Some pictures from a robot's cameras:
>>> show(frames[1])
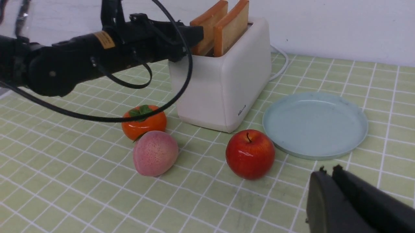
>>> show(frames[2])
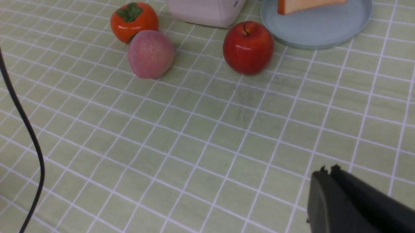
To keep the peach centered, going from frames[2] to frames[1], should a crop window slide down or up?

Down

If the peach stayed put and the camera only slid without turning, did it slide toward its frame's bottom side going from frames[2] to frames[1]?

No

